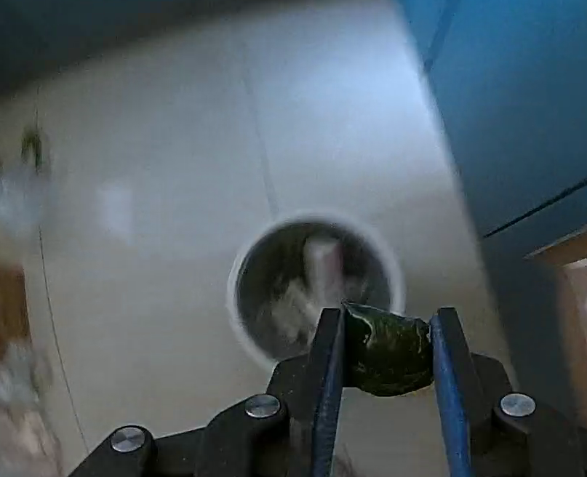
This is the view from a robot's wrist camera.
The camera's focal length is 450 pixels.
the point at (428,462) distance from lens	0.767 m
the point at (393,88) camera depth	0.889 m
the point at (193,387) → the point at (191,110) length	0.585 m
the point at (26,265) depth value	0.922 m
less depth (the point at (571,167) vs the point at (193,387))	The point at (571,167)
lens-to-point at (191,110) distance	0.938 m
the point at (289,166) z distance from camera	0.893 m
